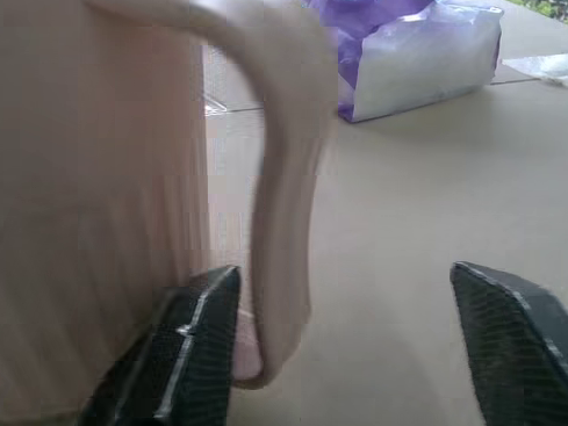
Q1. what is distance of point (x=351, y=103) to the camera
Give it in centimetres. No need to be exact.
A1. 23

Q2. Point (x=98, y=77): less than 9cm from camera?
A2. yes

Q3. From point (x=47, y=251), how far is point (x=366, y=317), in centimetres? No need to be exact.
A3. 8

